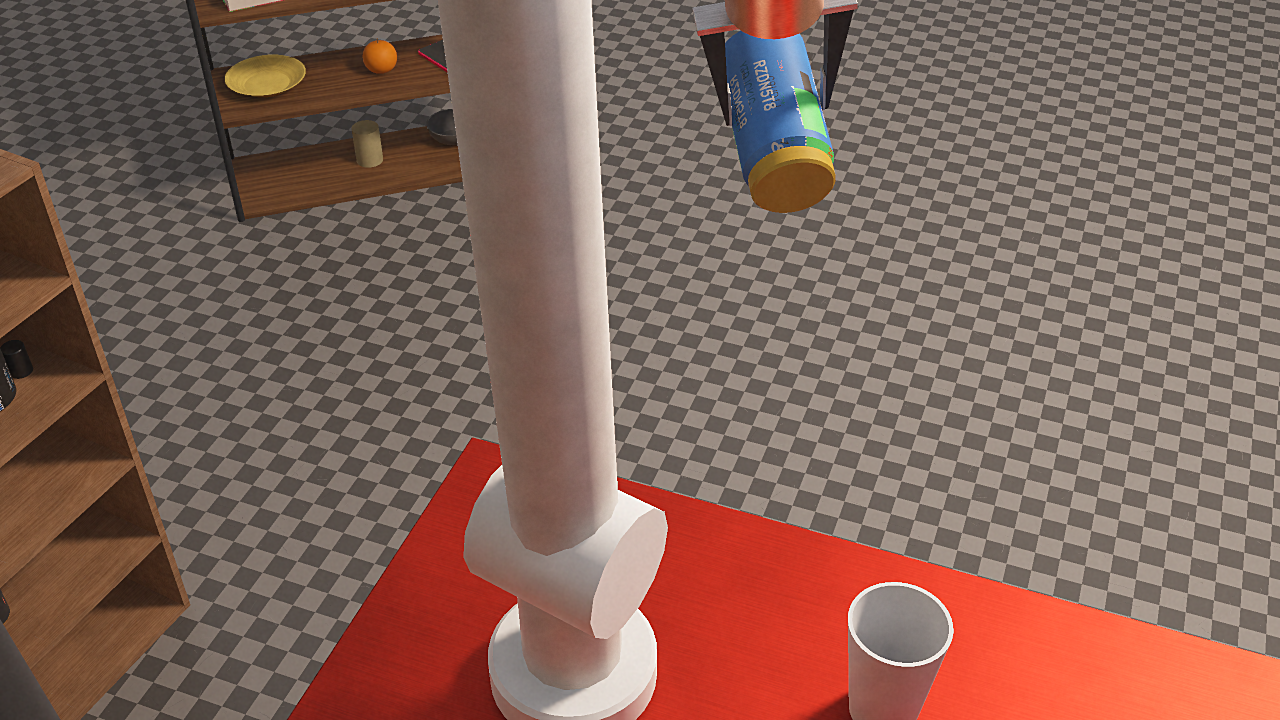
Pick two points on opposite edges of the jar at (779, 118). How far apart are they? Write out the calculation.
Real size ≈ 6.4 cm
Endpoints: (733, 129), (821, 109)
Size in the image = √((821 - 733)² + (129 - 109)²) = 90 px
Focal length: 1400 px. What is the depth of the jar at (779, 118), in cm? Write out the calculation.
Depth = focal length × real size / size in the image = 1400 × 6.4 / 90 = 99.6 cm
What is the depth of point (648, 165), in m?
2.842
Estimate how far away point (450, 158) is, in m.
2.841
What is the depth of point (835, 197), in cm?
275.9
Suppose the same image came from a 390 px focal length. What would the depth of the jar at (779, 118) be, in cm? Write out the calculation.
Depth = focal length × real size / size in the image = 390 × 6.4 / 90 = 27.7 cm
